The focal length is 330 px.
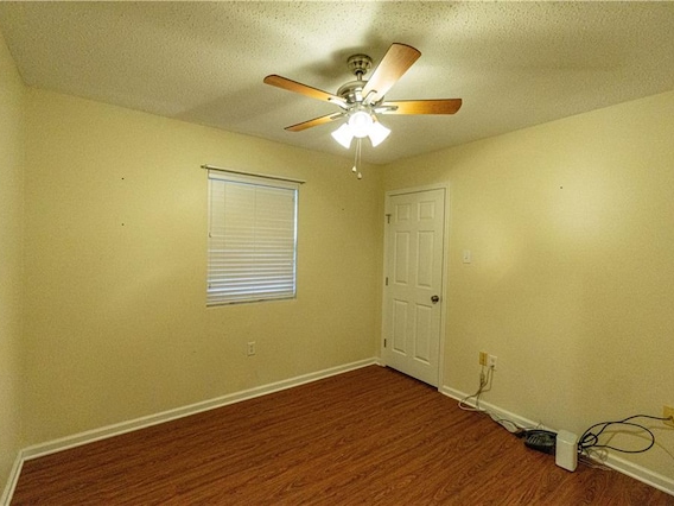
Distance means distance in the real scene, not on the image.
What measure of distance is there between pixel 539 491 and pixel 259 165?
314 cm

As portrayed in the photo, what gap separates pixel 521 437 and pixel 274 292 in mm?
2360

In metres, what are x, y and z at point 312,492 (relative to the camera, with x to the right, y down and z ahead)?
(-0.14, 1.38, 1.90)

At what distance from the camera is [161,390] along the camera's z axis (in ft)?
8.66

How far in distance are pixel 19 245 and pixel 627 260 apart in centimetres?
383

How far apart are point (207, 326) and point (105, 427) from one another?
37.2 inches

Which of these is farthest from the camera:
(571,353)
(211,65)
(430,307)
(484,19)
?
(430,307)

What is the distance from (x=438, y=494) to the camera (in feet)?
6.16

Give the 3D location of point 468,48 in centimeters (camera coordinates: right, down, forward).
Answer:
(64, -100, 159)

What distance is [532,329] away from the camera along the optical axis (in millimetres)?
2571

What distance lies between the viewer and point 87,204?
233 cm

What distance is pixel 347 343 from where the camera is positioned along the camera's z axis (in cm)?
374

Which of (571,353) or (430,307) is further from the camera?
(430,307)

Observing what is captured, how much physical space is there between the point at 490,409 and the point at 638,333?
1.29 meters

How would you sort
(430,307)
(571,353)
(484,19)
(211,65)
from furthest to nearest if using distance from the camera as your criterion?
1. (430,307)
2. (571,353)
3. (211,65)
4. (484,19)

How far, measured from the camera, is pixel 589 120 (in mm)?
2257

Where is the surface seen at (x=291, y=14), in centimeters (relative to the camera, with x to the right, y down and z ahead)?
(-19, -102, 142)

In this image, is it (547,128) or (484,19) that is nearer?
(484,19)

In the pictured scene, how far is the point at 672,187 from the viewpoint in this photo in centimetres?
193

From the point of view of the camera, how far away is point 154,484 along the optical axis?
196cm

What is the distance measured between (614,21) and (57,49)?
8.68ft

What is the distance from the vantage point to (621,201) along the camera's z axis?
2.12 m

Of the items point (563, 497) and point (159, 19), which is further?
point (563, 497)
